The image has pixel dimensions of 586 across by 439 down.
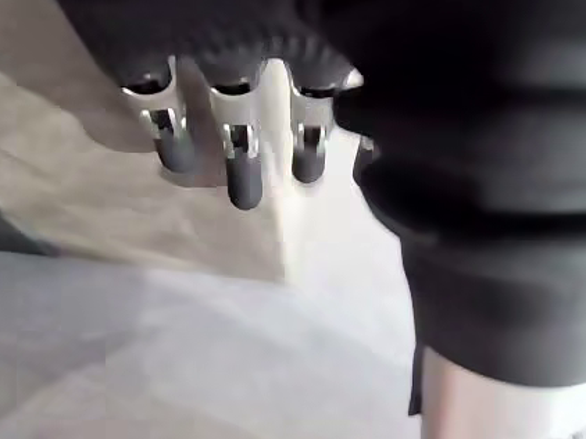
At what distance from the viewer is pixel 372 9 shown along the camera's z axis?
2.31 inches

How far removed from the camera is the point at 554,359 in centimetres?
6.5

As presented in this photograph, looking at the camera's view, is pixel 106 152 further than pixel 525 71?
Yes

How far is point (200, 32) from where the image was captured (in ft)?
0.286

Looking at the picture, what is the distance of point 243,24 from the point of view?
82 mm

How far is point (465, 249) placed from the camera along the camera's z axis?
61 millimetres

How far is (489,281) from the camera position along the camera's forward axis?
62 millimetres

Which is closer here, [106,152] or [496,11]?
[496,11]

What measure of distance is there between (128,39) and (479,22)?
7.4cm

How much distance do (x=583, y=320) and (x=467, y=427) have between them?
3.2cm

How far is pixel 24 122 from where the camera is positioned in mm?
167

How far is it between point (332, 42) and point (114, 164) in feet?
0.448

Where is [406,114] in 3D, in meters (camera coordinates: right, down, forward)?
(0.016, -0.014, 0.059)

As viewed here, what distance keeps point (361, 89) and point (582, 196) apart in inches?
1.34

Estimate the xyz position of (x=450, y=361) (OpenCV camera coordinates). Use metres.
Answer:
(0.029, 0.026, 0.076)

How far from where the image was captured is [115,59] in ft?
0.329

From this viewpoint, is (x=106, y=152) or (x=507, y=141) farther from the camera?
(x=106, y=152)

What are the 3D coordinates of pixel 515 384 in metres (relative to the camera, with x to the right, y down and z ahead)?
(0.037, 0.027, 0.069)

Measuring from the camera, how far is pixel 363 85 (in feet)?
0.220

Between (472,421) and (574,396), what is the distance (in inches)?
0.71

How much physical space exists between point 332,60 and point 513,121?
54 millimetres
